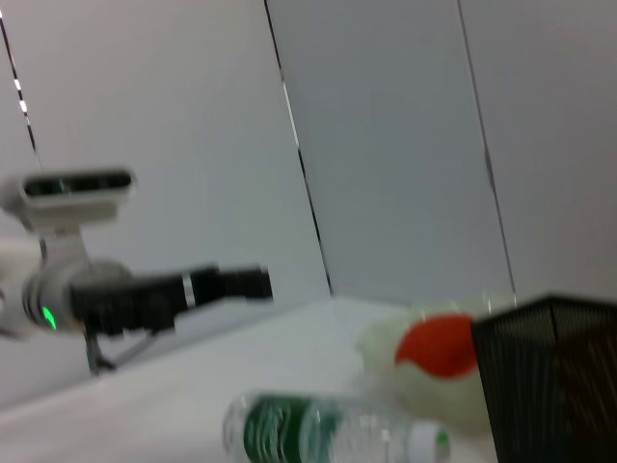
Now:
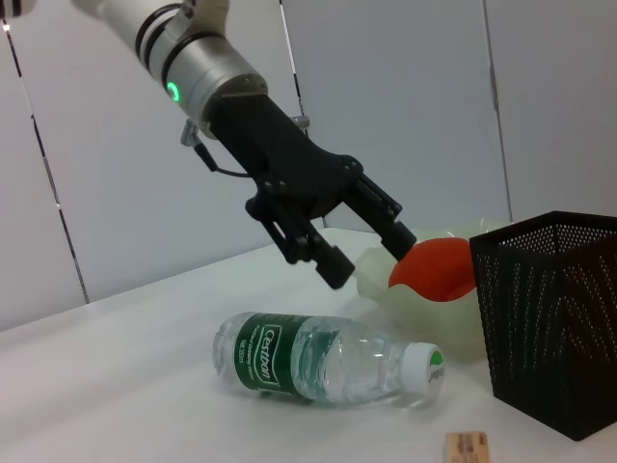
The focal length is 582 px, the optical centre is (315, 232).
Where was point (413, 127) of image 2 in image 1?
[414, 201]
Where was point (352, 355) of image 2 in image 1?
[360, 436]
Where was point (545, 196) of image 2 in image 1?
[545, 270]
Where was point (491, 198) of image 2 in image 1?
[492, 270]
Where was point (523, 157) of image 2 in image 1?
[521, 232]
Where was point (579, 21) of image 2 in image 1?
[570, 108]
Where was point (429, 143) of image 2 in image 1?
[431, 216]
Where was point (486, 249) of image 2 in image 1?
[487, 333]
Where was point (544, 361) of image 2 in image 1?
[547, 445]
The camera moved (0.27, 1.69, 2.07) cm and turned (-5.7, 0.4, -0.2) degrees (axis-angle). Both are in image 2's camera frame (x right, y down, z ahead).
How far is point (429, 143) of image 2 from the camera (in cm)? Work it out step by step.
Match in image 1: (431, 216)
Lens distortion: small
With the camera's turn undone = (431, 216) rotated by (5.7, -0.4, 0.2) degrees = (428, 158)
Parallax in y = 158 - 143 = 15 px
Pixels from centre = 158 - 232 = -74 px
Depth = (focal length * move down - pixels from centre * move ahead) / parallax = (582 * 1.69 - (-74) * 2.07) / 15 = (983.58 - (-153.18)) / 15 = 1136.76 / 15 = 75.8 cm
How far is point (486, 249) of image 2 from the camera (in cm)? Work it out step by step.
Match in image 1: (487, 333)
Lens distortion: small
With the camera's turn undone = (487, 333) rotated by (5.7, -0.4, 0.2) degrees = (480, 275)
Parallax in y = 275 - 249 = 26 px
Pixels from centre = 275 - 232 = 43 px
Depth = (focal length * move down - pixels from centre * move ahead) / parallax = (582 * 1.69 - 43 * 2.07) / 26 = (983.58 - 89.01) / 26 = 894.57 / 26 = 34.4 cm
